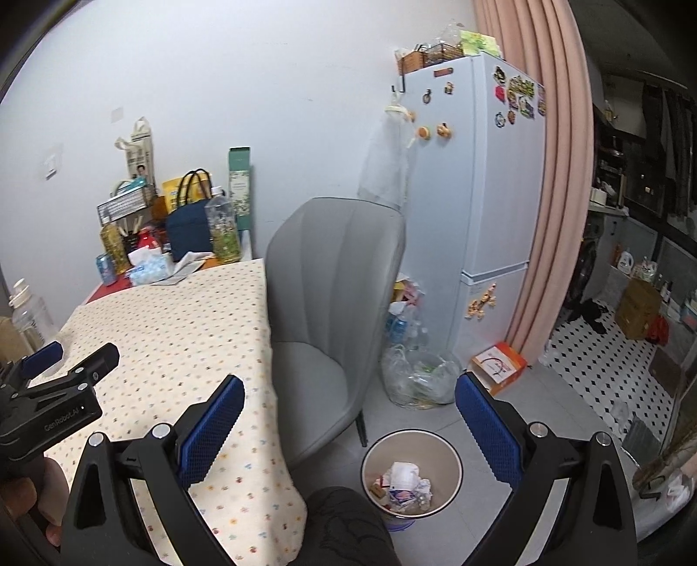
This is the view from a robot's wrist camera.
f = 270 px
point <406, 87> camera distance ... 36.2 inches
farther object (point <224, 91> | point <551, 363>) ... point <551, 363>
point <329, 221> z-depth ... 29.7 inches
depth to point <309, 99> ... 36.5 inches
